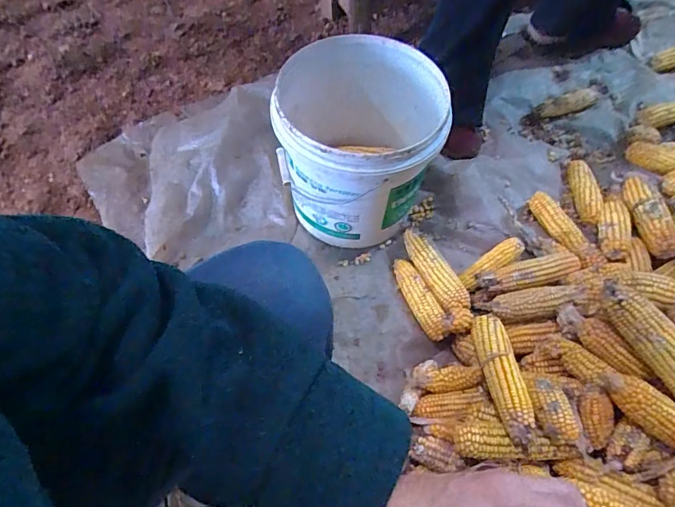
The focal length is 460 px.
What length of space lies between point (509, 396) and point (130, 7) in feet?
3.972

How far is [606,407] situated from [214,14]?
3.684ft

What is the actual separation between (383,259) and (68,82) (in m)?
0.832

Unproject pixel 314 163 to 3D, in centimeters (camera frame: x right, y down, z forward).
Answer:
(-3.3, -12.8, 65.3)

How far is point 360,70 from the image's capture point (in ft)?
2.426

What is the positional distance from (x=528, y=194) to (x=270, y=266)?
0.669 meters

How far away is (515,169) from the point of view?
34.58 inches

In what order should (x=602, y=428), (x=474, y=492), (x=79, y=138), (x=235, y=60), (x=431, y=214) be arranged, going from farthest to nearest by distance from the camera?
(x=235, y=60)
(x=79, y=138)
(x=431, y=214)
(x=602, y=428)
(x=474, y=492)

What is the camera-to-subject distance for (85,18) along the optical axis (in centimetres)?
114.1

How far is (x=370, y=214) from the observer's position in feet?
2.415

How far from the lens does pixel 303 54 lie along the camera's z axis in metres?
0.703

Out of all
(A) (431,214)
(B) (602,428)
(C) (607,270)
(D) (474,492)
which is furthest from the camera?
(A) (431,214)

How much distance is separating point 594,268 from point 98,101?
104.9 centimetres

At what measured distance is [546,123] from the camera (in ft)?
3.090

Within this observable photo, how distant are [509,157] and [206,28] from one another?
2.497ft

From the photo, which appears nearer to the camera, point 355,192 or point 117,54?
point 355,192

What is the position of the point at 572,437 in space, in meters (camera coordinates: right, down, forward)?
(0.283, 0.221, 0.555)

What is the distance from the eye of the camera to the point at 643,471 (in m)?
0.577

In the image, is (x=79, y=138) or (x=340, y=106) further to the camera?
(x=79, y=138)

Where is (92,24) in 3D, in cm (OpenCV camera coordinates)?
(-60.4, -56.4, 113.5)

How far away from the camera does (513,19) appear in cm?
103.7

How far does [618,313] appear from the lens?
572 mm

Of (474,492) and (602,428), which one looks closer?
(474,492)
